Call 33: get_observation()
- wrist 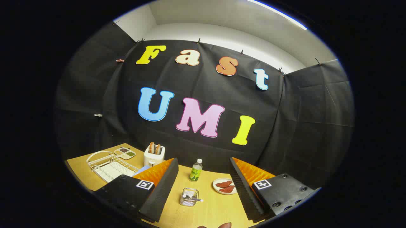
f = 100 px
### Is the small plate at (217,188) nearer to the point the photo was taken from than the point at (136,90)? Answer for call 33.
yep

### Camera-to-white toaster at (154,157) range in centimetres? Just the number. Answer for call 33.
50.2

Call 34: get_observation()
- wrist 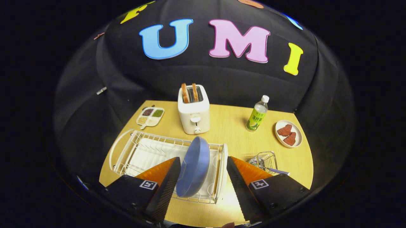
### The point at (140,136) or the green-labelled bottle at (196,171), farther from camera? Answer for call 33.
point at (140,136)

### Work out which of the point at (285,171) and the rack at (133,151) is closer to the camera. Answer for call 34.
point at (285,171)

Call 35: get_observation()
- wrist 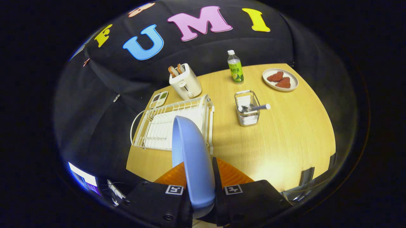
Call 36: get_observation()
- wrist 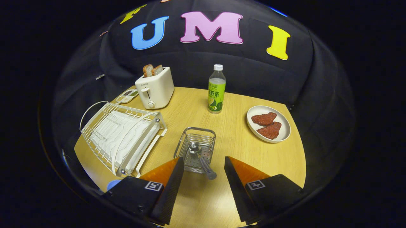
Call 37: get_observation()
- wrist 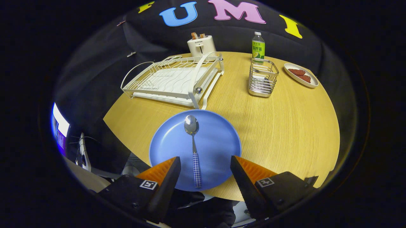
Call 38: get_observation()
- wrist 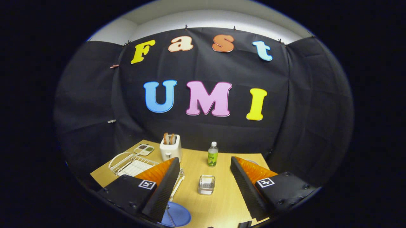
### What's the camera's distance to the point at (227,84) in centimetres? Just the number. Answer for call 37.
32.5

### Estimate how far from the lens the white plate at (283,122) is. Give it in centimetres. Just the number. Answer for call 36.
34.1

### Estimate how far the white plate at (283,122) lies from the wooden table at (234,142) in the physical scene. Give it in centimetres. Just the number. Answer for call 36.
24.6

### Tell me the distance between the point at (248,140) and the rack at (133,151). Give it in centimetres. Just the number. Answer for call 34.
52.2

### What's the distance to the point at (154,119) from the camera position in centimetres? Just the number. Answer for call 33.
80.6

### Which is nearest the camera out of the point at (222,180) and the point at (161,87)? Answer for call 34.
point at (222,180)

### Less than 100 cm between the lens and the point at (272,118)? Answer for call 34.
yep

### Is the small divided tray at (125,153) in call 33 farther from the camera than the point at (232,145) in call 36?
yep

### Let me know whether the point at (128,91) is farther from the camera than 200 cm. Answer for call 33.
nope

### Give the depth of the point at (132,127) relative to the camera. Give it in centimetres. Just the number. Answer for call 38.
91.8

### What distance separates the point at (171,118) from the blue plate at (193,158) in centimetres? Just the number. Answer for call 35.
45.5

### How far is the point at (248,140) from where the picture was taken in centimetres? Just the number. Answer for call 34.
43.0

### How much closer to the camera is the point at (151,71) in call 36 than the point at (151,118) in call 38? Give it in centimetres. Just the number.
50.8

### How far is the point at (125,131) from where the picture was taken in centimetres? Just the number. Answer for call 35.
82.0

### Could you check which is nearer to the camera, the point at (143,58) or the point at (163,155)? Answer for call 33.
point at (163,155)

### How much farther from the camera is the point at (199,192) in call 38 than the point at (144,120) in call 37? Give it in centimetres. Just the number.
6.3

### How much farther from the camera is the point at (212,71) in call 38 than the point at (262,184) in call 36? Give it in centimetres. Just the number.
68.2

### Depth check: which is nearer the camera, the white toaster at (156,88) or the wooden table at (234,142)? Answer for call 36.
wooden table

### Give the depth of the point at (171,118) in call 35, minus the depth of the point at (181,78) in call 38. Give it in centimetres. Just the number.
-25.7

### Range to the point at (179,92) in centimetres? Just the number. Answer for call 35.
51.8

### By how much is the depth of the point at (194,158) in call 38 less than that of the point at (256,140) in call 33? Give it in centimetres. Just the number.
18.7

